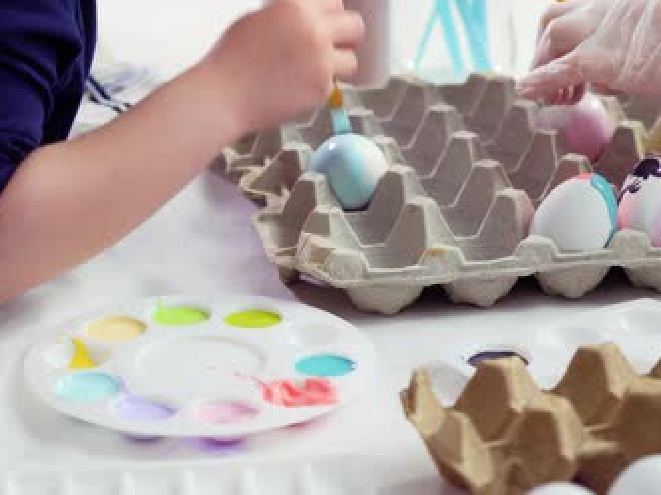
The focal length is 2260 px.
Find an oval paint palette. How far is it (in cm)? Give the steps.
Pixel: (200, 364)
Endpoints: (24, 368), (371, 360)
Apparent size = sqrt((371 - 24)**2 + (368 - 360)**2) = 347 px
True size ~ 16.0 cm
Depth = focal length * true size / apparent size = 2260 * 16.0 / 347 = 104.2 cm
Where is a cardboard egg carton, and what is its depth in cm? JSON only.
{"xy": [478, 205], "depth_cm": 120.0}
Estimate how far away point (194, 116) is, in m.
1.113
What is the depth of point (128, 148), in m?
1.103
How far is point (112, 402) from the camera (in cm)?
101.2
